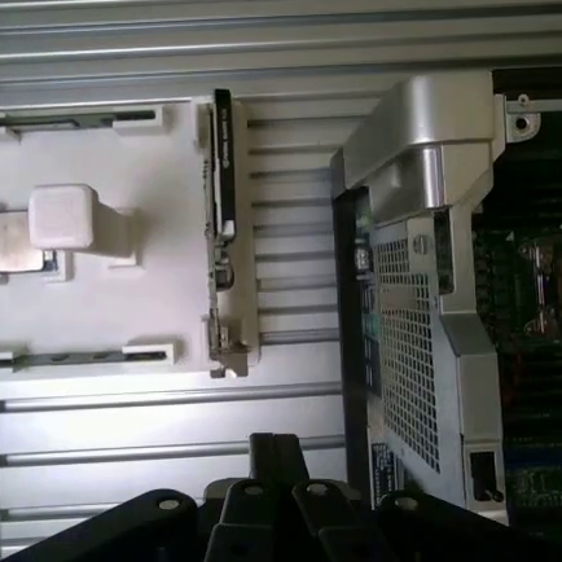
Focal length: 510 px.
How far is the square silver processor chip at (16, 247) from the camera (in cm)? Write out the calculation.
True size ≈ 4.3 cm
Edge pixels: (15, 211), (18, 272)
Size in pixels = √((18 - 15)² + (272 - 211)²) = 61 px
Distance from the camera = focal length · true size / size in pixels = 510 · 4.3 / 61 = 36.0 cm
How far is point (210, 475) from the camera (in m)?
0.370
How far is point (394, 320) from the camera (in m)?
0.290
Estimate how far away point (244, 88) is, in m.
0.385
